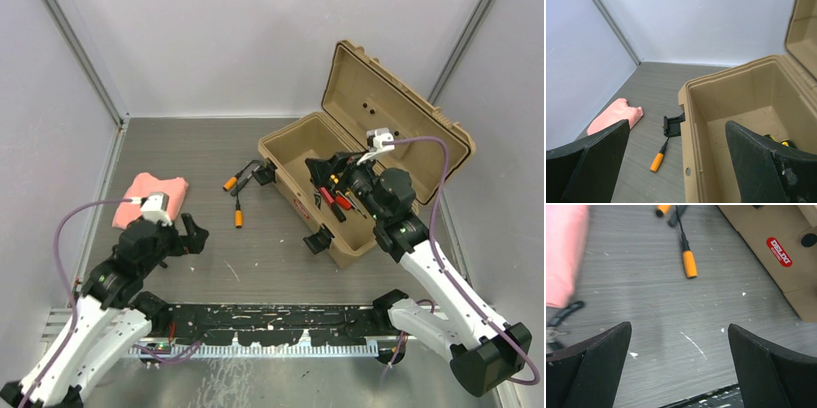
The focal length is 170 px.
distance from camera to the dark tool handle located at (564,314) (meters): 0.254
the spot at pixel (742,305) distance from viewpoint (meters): 0.386
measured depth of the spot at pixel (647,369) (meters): 0.295
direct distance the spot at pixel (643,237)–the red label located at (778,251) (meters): 0.290
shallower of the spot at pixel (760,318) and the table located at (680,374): table located at (680,374)
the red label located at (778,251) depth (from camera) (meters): 0.358
